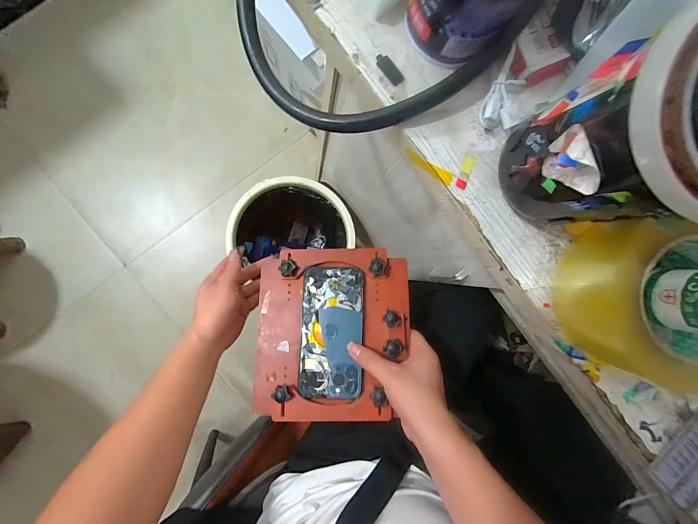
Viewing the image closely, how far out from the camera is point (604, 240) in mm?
213

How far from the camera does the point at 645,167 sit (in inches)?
4.77

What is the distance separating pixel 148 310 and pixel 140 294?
53mm

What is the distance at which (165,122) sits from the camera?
3.014 feet

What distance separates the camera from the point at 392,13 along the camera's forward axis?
22.1cm

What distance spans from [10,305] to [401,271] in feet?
3.734

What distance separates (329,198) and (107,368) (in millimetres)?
847

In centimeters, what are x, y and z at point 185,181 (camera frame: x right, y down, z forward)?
(-48.7, -24.1, 90.5)

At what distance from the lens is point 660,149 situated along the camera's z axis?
11.4 cm

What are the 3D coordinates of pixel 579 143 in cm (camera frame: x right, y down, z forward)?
(11.0, -5.6, 14.5)

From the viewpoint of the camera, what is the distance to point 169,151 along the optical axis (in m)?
0.910

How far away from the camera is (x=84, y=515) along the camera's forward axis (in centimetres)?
25.6

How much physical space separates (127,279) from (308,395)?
0.806m

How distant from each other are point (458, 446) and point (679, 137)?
290 mm

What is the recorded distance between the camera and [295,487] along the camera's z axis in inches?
15.21

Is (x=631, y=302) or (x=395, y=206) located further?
(x=395, y=206)

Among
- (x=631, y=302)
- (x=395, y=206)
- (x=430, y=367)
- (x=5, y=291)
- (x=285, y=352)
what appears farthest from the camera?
(x=5, y=291)

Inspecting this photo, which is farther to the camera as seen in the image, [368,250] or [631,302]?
[368,250]

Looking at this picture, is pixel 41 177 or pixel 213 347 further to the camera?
pixel 41 177

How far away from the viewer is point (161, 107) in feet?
3.018

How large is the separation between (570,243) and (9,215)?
51.45 inches

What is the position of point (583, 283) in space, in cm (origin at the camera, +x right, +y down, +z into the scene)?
(16.7, 1.5, 21.6)

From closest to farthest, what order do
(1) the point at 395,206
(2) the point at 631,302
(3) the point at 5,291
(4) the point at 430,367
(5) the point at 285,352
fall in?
1. (2) the point at 631,302
2. (4) the point at 430,367
3. (5) the point at 285,352
4. (1) the point at 395,206
5. (3) the point at 5,291
